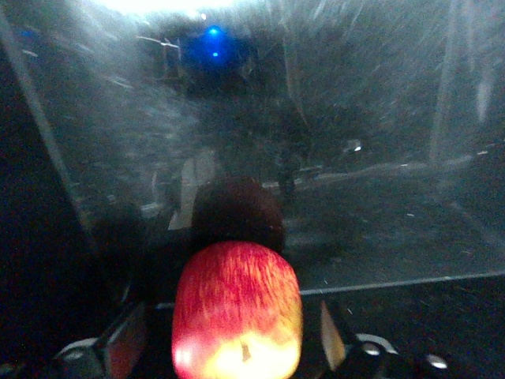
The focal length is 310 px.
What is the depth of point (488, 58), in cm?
14.1
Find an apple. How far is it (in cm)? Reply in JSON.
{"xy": [237, 323], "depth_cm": 13.6}
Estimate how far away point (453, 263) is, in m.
0.211
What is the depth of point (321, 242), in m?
0.191
